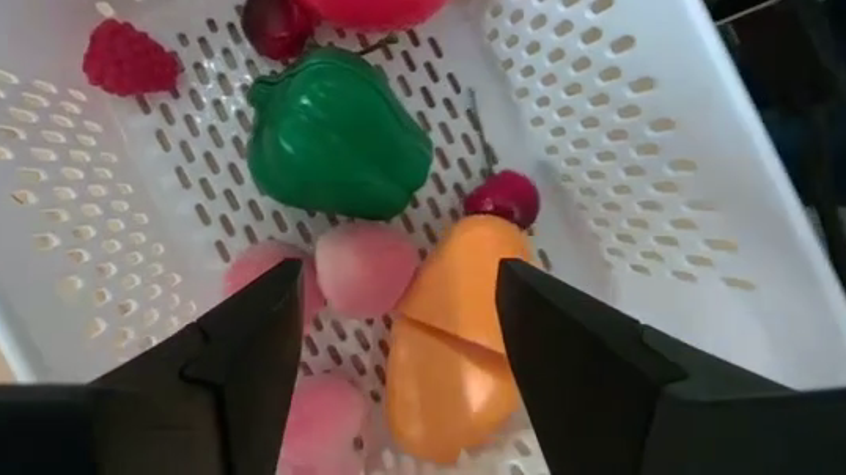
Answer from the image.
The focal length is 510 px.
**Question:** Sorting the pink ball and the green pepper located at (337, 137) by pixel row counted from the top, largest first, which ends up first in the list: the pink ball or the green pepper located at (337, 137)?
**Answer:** the pink ball

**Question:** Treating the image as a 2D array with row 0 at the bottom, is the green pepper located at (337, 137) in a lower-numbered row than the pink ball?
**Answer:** no

